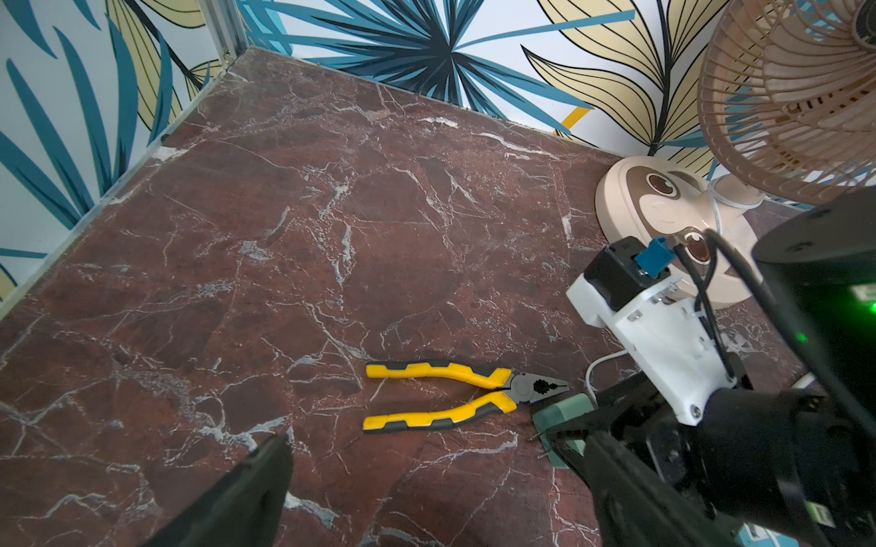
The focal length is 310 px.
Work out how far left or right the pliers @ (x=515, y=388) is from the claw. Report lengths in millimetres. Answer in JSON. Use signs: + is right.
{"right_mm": 67}
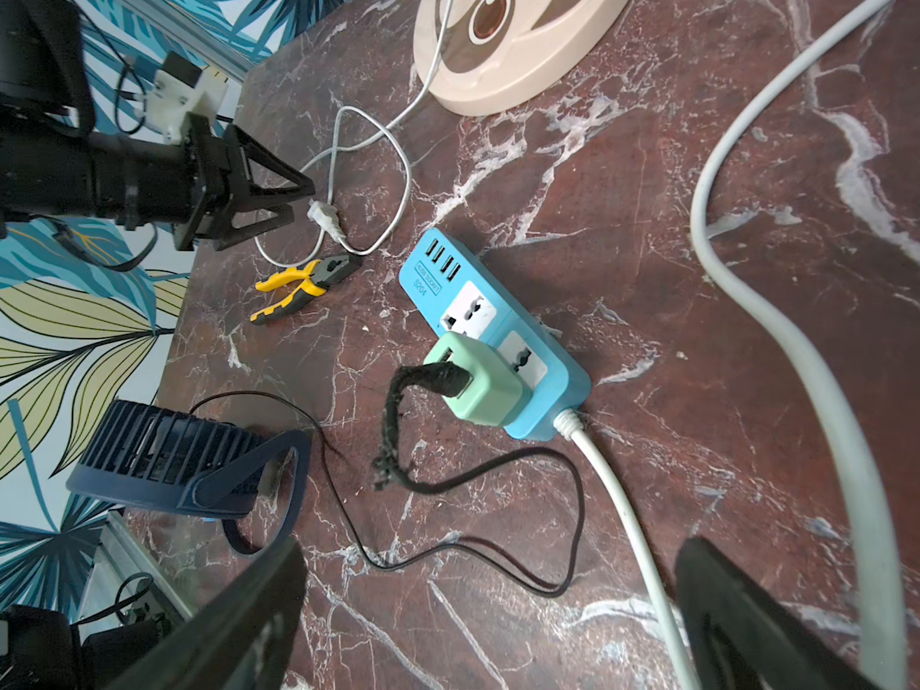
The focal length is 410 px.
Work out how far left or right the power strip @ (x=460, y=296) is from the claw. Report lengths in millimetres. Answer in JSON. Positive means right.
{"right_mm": -21}
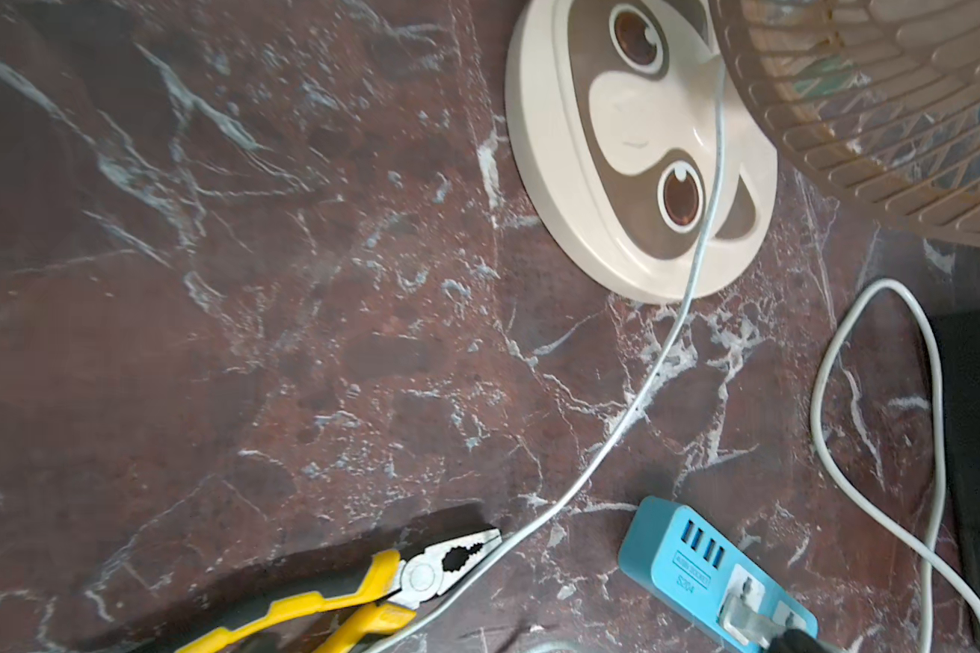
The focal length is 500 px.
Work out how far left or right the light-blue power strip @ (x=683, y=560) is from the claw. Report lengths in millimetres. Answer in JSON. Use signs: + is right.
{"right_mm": 95}
